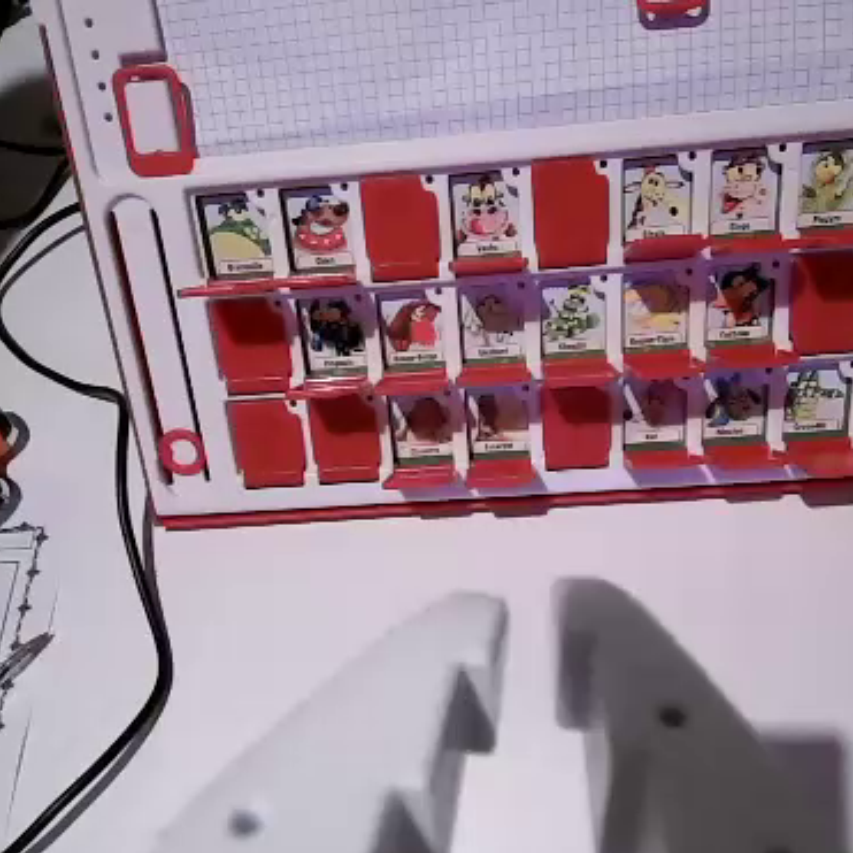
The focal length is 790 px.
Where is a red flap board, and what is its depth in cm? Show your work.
Position in the image: (573, 194)
Edges: (534, 214), (607, 210)
Apparent span = sqrt((607 - 534)**2 + (214 - 210)**2) = 73 px
True span ~ 2.7 cm
Depth = focal length * true span / apparent span = 790 * 2.7 / 73 = 29.2 cm
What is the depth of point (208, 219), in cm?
29.9
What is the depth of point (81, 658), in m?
0.32
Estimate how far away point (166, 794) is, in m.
0.30
